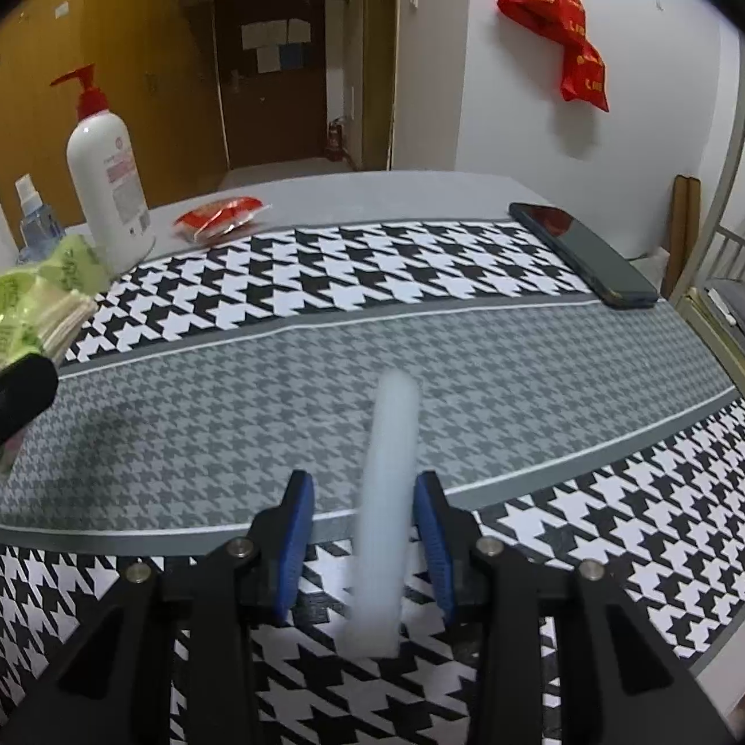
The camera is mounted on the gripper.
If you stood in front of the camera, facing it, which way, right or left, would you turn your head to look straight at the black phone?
left
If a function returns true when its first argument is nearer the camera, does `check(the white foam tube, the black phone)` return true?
yes
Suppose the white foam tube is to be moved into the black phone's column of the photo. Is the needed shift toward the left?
no
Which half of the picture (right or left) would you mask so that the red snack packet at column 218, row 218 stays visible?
right
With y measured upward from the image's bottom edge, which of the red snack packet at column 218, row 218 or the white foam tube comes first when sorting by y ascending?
the white foam tube
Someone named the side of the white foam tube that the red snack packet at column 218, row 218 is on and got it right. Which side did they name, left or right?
left
